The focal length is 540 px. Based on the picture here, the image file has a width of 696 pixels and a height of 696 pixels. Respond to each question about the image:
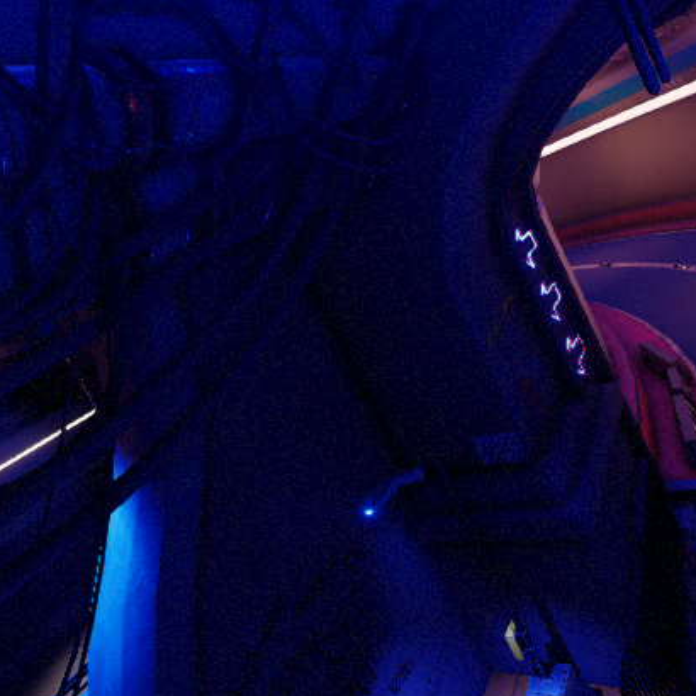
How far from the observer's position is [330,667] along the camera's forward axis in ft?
31.4

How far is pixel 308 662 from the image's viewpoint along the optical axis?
9.29 m

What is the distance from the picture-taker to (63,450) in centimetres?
406

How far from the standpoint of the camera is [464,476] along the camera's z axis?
11085 mm

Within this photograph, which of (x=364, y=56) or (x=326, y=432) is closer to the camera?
(x=364, y=56)

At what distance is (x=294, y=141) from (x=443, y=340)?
4.76 metres

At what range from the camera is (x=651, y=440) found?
15828 millimetres

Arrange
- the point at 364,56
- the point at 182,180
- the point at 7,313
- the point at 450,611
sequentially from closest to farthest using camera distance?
the point at 7,313, the point at 182,180, the point at 364,56, the point at 450,611

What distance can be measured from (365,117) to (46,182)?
4989 mm

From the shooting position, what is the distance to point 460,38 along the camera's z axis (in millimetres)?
7308

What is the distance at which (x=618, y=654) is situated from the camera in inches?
413

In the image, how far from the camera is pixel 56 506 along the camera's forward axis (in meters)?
14.6

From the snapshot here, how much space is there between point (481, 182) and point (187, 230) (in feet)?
20.6

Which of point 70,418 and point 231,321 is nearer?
point 231,321

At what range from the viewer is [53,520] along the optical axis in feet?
47.8

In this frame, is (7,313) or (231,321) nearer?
(7,313)

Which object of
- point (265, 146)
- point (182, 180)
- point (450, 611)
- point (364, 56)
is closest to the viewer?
point (182, 180)

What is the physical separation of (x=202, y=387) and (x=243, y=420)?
0.90 metres

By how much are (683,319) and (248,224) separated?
73.2ft

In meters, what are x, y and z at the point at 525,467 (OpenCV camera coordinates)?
(3.28, 2.12, 10.23)

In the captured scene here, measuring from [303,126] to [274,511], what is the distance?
613 cm

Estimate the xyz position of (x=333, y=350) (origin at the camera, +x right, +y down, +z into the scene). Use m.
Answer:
(-0.27, -0.02, 11.21)

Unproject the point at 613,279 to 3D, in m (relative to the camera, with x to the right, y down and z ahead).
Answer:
(16.06, -4.24, 31.67)
